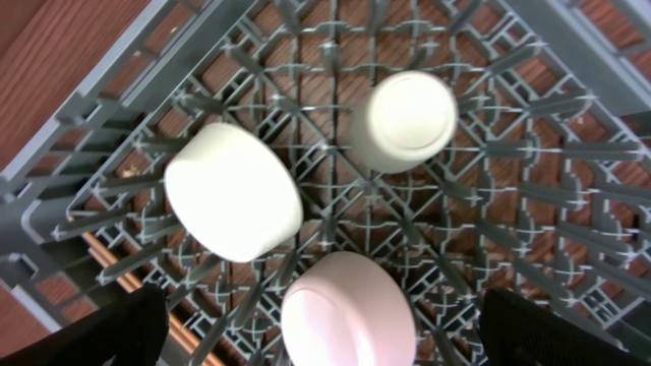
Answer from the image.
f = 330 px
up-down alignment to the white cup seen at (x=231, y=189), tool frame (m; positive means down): 0.03
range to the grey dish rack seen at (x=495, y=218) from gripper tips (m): 0.30
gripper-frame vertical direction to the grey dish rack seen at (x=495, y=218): down
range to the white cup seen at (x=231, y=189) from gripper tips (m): 0.15
